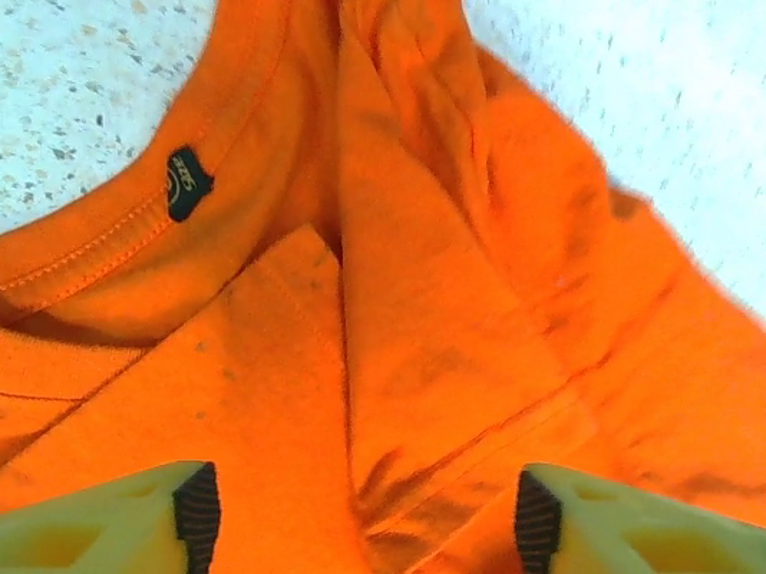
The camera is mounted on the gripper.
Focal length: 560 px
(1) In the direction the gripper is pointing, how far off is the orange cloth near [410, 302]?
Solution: 0.088 meters.
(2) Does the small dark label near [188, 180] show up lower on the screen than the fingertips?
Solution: No.
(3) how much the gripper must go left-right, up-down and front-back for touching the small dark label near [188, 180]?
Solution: Left by 0.053 meters, up by 0.025 meters, forward by 0.096 meters.
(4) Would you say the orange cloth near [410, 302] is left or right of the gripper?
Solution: Right.
